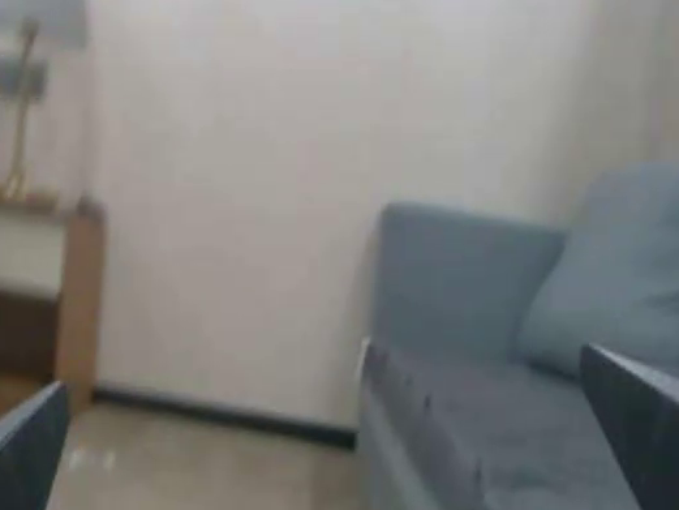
Prompt: In this picture, how far from the camera is the point at (81,261)?
Response: ~1.69 meters

Prompt: What's the distance from my viewpoint to the point at (536,497)?
Response: ~0.60 meters

Prompt: Work out how far the point at (142,68) is from the camera's viewpoint.
Response: ~1.92 meters

Prompt: What depth would a depth sensor at the camera report for the point at (669,21)?
Response: ~1.96 meters

Prompt: farther from camera: the point at (89,470) than the point at (210,50)?
Response: No

Prompt: What's the depth to the point at (168,68)?
Response: ~1.92 meters

